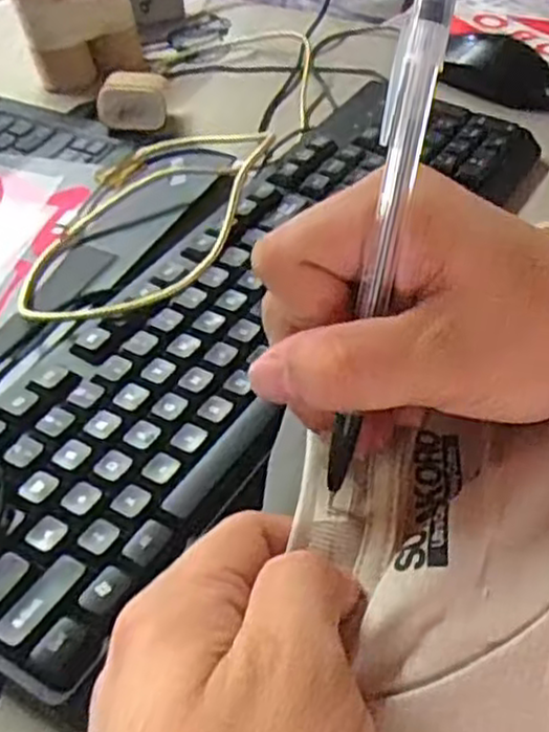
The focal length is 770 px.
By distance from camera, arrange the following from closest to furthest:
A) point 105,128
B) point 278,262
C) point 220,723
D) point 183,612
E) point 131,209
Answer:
point 220,723
point 183,612
point 278,262
point 131,209
point 105,128

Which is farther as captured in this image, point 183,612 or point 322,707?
point 183,612

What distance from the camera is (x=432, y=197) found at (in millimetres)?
196

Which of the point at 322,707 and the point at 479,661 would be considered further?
the point at 479,661

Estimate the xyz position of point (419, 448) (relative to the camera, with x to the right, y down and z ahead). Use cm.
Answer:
(4.5, 2.5, 23.3)

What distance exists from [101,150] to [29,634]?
1.147ft

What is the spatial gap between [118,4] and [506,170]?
33.5 cm

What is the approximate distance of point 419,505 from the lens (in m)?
0.22

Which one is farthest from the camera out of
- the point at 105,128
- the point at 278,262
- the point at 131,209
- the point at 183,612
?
the point at 105,128

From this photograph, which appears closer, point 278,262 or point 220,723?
point 220,723

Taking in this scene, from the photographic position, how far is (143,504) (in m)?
0.34

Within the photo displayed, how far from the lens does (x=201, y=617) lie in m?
0.17

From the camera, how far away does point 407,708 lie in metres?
0.17

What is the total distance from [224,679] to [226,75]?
561mm

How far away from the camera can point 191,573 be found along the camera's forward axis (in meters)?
0.18

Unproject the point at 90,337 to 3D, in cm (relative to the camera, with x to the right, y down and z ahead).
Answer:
(-8.8, -1.4, 40.6)

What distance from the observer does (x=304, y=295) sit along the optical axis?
8.00 inches

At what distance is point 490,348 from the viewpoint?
19.0 cm

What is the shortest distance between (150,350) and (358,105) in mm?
254

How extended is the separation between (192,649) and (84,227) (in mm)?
372

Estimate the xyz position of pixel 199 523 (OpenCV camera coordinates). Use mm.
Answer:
(-29, 66, 334)

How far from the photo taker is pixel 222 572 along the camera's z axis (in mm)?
187

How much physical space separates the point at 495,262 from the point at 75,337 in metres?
0.27
